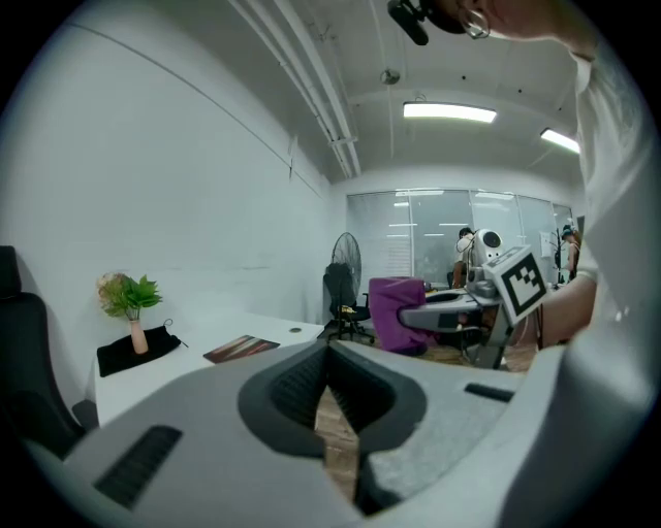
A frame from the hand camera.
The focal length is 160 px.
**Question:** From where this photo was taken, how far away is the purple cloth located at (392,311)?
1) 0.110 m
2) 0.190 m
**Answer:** 2)

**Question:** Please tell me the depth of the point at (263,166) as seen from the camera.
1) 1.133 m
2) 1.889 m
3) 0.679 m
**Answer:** 1)

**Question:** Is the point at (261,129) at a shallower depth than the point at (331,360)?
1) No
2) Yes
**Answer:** 1)

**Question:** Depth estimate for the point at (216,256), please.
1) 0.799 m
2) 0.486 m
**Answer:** 1)

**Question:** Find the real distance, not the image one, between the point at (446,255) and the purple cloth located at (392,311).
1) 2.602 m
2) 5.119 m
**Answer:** 1)

